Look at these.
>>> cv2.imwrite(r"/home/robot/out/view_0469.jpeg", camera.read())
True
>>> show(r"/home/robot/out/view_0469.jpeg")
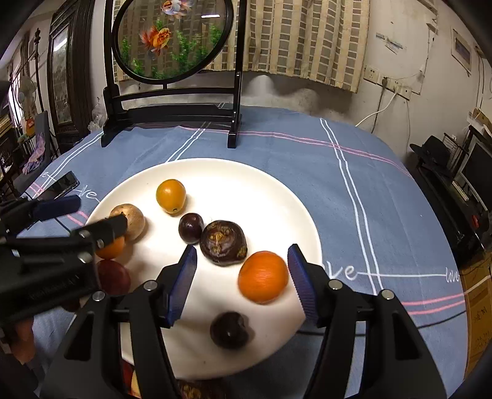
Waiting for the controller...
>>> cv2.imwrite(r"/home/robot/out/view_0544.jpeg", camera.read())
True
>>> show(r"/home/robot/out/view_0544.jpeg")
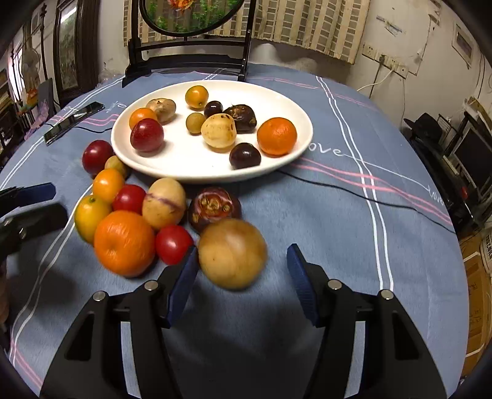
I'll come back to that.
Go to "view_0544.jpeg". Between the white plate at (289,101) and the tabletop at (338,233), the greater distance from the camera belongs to the white plate.
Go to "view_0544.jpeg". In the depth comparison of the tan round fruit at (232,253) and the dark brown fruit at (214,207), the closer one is the tan round fruit.
